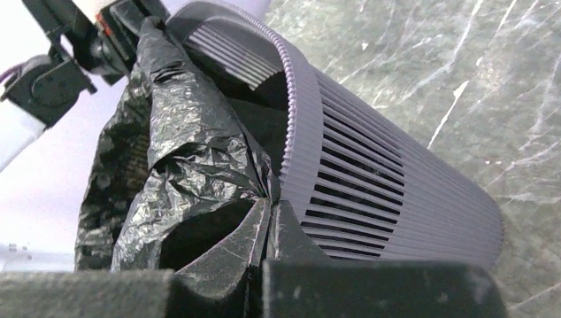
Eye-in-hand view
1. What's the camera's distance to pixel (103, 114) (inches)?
30.4 in, roughly.
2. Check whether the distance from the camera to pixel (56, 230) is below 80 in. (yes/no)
yes
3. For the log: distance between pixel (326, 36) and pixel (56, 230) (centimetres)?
Approximately 68.2 cm.
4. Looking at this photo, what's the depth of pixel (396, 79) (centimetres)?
I'd estimate 50.2 cm.
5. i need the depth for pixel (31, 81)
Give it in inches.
I'd estimate 16.6 in.
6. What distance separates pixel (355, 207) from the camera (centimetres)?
Estimated at 20.3 cm.
